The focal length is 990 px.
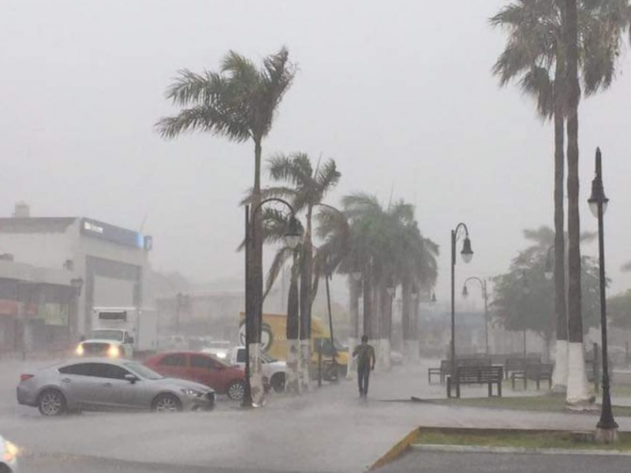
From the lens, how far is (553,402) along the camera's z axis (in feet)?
80.9

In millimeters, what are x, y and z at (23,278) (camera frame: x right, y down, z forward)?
(-21867, 3158, 74375)

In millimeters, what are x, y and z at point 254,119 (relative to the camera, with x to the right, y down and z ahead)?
(-1667, -3195, 27109)

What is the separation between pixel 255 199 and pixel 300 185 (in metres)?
7.39

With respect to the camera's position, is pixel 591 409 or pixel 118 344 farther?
pixel 118 344

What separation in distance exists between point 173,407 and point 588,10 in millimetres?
15978

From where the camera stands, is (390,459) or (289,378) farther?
(289,378)

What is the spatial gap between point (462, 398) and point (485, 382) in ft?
3.88

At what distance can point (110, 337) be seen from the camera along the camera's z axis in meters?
50.1

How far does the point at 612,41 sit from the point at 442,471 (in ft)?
47.7

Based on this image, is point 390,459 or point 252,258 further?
point 252,258

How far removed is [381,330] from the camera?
217 ft

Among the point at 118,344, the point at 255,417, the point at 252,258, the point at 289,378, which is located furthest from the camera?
the point at 118,344

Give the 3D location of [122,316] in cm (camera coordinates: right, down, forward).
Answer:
(-1003, 417, 5172)

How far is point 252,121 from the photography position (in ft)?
89.2

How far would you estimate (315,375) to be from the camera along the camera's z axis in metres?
44.9

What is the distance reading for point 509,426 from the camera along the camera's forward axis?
687 inches

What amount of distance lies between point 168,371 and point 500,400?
9573 mm

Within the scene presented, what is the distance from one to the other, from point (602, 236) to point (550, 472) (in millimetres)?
5636

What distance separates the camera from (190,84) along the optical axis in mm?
27172

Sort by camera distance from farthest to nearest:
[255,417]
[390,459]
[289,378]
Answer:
[289,378] → [255,417] → [390,459]

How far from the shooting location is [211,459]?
44.4ft

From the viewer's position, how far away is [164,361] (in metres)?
29.1
